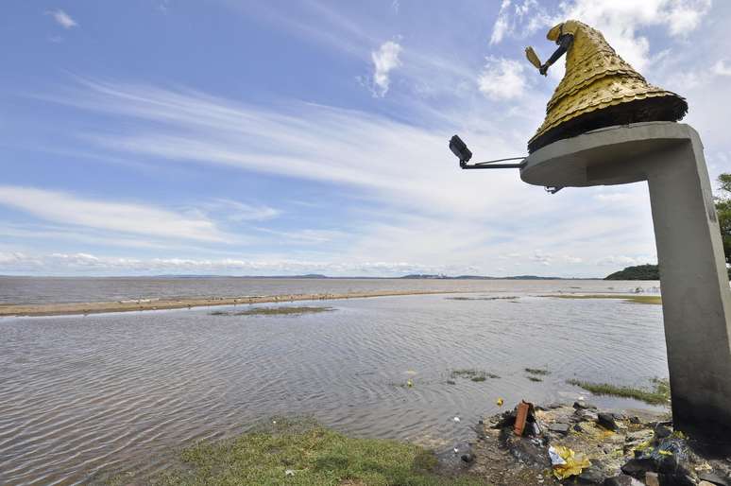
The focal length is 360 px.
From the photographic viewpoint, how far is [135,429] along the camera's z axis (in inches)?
353

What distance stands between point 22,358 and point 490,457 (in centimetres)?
2097

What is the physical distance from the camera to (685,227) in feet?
20.4

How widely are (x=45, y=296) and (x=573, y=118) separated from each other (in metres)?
79.3

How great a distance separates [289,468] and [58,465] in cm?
472

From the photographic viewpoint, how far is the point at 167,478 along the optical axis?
6.58m

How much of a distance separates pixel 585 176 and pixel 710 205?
2.01m

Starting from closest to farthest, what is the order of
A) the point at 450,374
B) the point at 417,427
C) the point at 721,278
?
1. the point at 721,278
2. the point at 417,427
3. the point at 450,374

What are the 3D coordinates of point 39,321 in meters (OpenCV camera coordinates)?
(-27.41, 6.54, 30.31)

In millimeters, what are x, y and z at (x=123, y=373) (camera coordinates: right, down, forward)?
(-9592, 5179, 14289)

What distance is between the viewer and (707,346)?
6016mm

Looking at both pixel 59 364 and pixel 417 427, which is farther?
pixel 59 364

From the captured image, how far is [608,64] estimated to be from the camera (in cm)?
702

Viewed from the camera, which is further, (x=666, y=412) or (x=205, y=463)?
(x=666, y=412)

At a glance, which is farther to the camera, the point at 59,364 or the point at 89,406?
the point at 59,364

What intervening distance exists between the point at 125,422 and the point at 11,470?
2.52 meters

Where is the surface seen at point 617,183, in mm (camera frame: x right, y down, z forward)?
(5302, -1243, 7602)

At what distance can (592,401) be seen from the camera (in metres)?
11.8

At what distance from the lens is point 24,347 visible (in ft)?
63.9

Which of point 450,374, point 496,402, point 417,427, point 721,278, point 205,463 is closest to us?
point 721,278

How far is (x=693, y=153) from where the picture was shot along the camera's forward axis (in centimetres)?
611

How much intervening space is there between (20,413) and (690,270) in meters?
16.3

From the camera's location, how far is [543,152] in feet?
22.5
